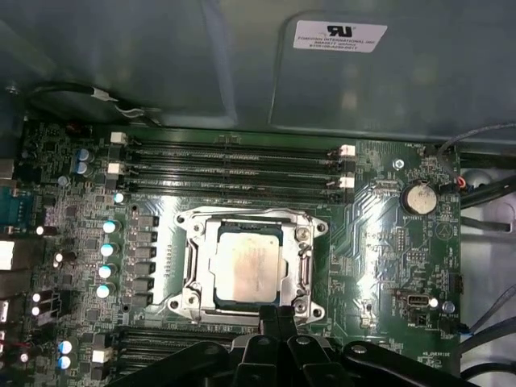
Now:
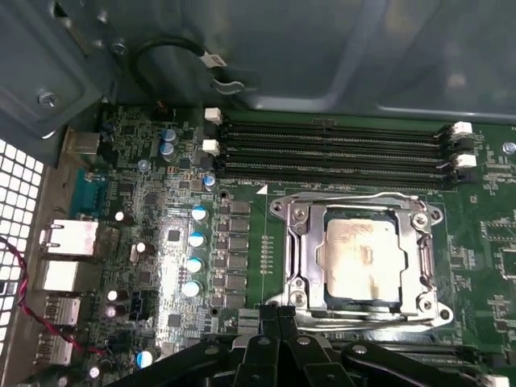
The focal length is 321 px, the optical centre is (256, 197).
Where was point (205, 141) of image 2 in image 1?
[109, 165]
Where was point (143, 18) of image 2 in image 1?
[24, 71]
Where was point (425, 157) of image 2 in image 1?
[317, 174]
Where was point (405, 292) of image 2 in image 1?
[282, 295]
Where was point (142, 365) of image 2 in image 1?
[63, 351]
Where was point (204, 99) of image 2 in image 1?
[116, 117]
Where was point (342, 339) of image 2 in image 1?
[229, 332]
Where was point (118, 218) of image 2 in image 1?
[38, 232]
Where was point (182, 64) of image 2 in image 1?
[80, 98]
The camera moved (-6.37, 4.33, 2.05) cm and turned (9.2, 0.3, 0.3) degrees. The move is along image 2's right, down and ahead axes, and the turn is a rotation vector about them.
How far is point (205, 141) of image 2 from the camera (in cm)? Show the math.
In image 1: (109, 165)
Lens distortion: small
Without the rotation = (109, 165) rotated by (-9.2, -0.3, -0.3) degrees = (107, 217)
Shift in x = 107 - 205 = -98 px
Pixels from centre = 107 - 256 = -149 px
Depth = (focal length * move right - pixels from centre * move ahead) / shift = (321 * (-6.37) - (-149) * 2.05) / (-98) = (-2044.77 - (-305.45)) / (-98) = -1739.32 / (-98) = 17.7 cm
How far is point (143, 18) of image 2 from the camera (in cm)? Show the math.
In image 1: (24, 71)
Lens distortion: small
Without the rotation = (24, 71) rotated by (-9.2, -0.3, -0.3) degrees = (32, 128)
Shift in x = 32 - 143 = -111 px
Pixels from centre = 32 - 256 = -224 px
Depth = (focal length * move right - pixels from centre * move ahead) / shift = (321 * (-6.37) - (-224) * 2.05) / (-111) = (-2044.77 - (-459.2)) / (-111) = -1585.57 / (-111) = 14.3 cm
